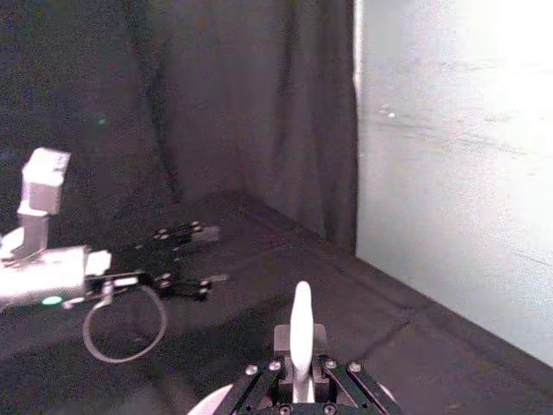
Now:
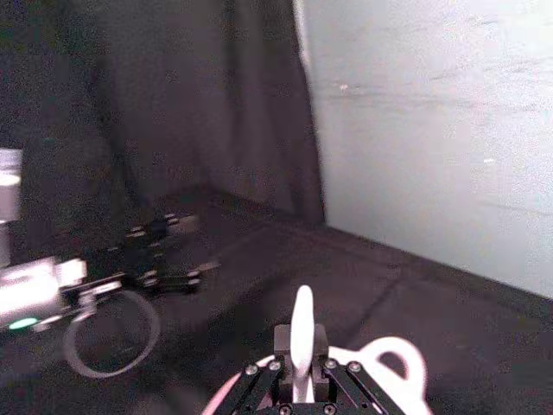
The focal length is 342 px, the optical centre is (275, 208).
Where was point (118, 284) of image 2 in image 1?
[136, 281]
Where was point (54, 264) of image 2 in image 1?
[85, 253]
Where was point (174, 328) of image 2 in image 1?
[183, 327]
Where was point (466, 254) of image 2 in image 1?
[495, 305]
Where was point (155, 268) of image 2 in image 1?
[172, 271]
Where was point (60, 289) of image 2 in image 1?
[85, 276]
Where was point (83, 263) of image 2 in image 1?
[109, 256]
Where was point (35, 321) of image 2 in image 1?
[62, 300]
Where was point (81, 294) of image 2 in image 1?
[103, 284]
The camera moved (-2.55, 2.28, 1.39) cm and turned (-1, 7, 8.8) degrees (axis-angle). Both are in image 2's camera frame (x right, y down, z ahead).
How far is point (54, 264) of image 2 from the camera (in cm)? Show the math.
In image 1: (85, 253)
Lens distortion: small
Corrected for the turn = (85, 253) rotated by (1, -7, -8.8) degrees = (37, 284)
Shift in y = 284 - 264 = 20 px
Pixels from centre = 284 - 208 = 76 px
Depth = (focal length * move down - pixels from centre * move ahead) / shift = (342 * 2.28 - 76 * 1.39) / 20 = (779.76 - 105.64) / 20 = 674.12 / 20 = 33.7 cm
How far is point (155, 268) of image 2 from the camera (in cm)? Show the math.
In image 1: (172, 271)
Lens distortion: small
Corrected for the turn = (172, 271) rotated by (1, -7, -8.8) degrees = (136, 286)
Shift in x = 136 - 155 = -19 px
Pixels from centre = 136 - 275 = -139 px
Depth = (focal length * move right - pixels from centre * move ahead) / shift = (342 * (-2.55) - (-139) * 1.39) / (-19) = (-872.1 - (-193.21)) / (-19) = -678.89 / (-19) = 35.7 cm
